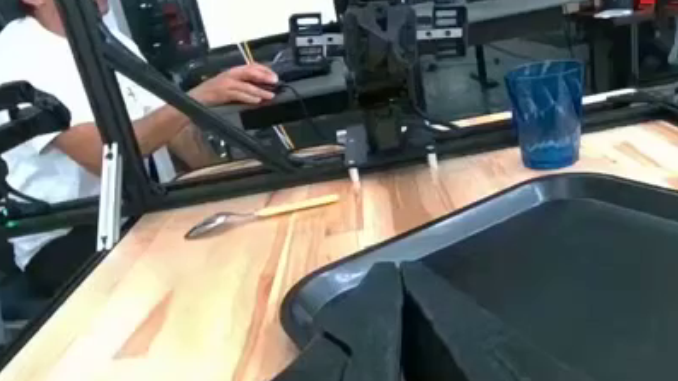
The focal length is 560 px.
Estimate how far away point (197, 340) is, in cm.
45.4
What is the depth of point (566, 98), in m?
0.630
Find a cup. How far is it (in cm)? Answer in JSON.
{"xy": [542, 82], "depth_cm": 62.8}
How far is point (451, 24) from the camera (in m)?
0.592
